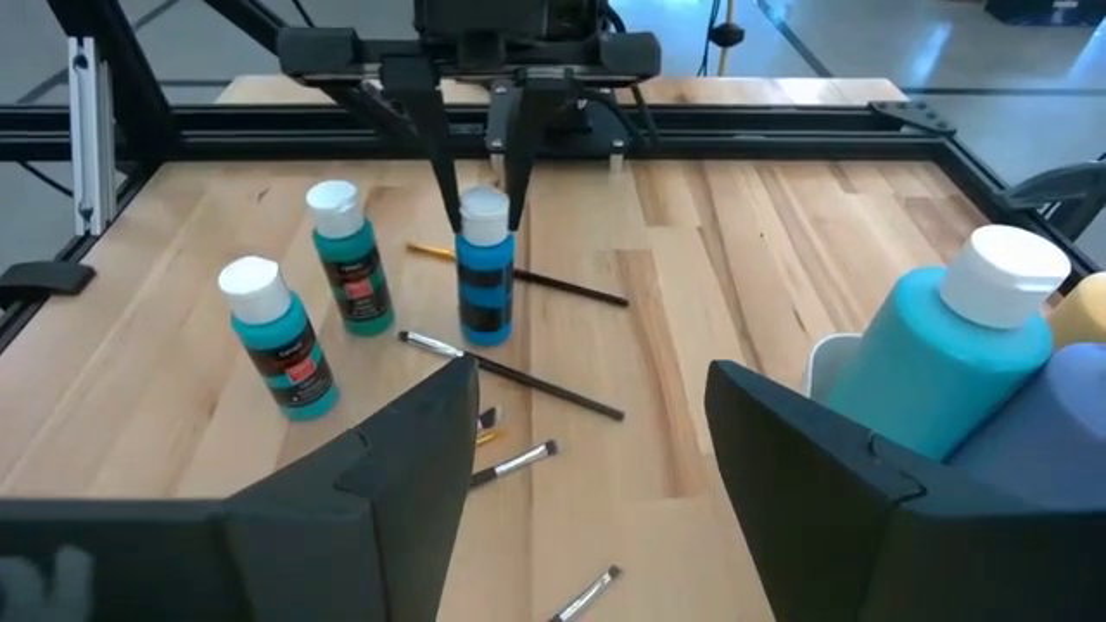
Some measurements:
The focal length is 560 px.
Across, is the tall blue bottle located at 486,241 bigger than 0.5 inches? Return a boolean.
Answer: True
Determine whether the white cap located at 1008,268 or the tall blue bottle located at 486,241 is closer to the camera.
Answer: The white cap.
